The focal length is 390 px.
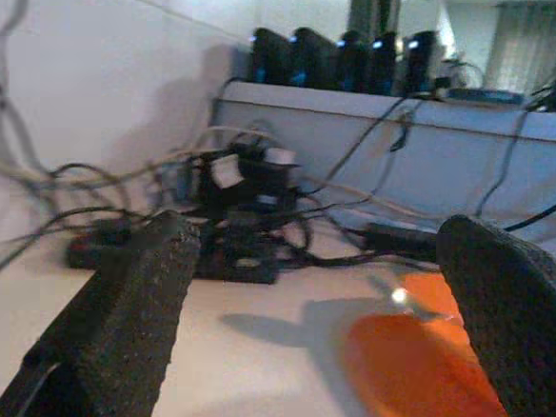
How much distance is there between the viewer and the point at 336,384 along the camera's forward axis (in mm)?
314

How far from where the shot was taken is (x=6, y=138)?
1.489ft

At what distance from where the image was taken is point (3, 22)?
42.5cm

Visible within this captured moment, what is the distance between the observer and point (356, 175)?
2.162ft

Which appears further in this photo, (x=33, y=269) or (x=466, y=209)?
(x=466, y=209)

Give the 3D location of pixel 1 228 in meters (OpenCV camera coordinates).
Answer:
(-0.337, 0.025, 0.476)

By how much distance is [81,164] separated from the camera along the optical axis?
21.41 inches

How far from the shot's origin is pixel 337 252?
0.580m

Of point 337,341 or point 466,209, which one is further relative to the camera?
point 466,209

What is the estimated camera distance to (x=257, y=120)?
29.28 inches

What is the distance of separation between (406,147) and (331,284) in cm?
26.4

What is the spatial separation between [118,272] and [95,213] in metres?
0.526

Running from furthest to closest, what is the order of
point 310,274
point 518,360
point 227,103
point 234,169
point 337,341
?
1. point 227,103
2. point 234,169
3. point 310,274
4. point 337,341
5. point 518,360

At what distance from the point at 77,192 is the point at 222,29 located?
1.397 feet

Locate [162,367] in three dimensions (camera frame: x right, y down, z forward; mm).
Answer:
(-23, 32, 78)

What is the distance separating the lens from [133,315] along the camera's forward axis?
0.067 m

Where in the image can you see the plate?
(416, 371)

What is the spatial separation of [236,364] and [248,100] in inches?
20.70
